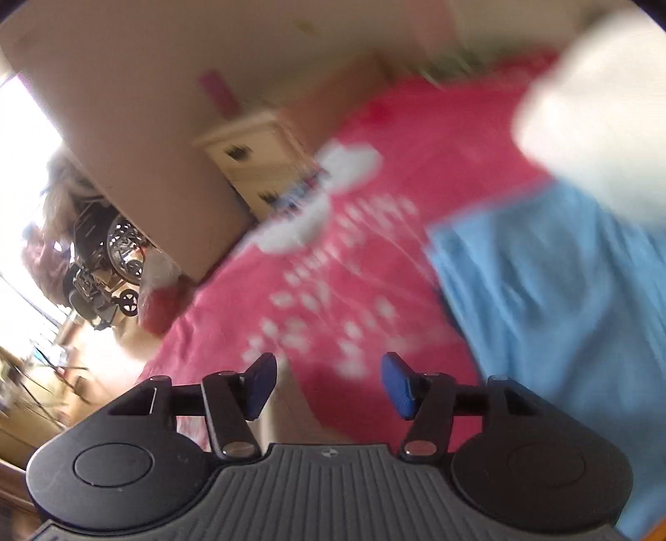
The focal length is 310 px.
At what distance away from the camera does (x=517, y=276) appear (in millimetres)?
153

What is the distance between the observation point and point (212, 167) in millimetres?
1115

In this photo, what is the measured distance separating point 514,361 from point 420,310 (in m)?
0.09

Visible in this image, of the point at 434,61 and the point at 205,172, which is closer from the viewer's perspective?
the point at 434,61

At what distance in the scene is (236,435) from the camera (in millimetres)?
61

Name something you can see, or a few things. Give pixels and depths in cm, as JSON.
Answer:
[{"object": "light blue garment", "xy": [554, 308], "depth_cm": 13.3}]

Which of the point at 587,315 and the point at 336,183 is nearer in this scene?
the point at 587,315

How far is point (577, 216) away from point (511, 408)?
0.17 meters

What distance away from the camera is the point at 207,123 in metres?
1.03

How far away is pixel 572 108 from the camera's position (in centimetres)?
14.4

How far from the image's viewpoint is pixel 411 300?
219mm

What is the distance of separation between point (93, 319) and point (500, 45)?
7.066ft

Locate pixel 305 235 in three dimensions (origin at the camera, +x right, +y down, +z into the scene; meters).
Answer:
(-0.029, -0.053, 0.317)

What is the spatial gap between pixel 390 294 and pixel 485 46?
1.657 feet

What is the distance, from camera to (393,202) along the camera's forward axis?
0.29 metres

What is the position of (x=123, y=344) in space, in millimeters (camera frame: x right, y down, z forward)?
(-1247, 339, 1514)

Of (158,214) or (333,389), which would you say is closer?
(333,389)

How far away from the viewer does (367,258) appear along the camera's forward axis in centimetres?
26.0
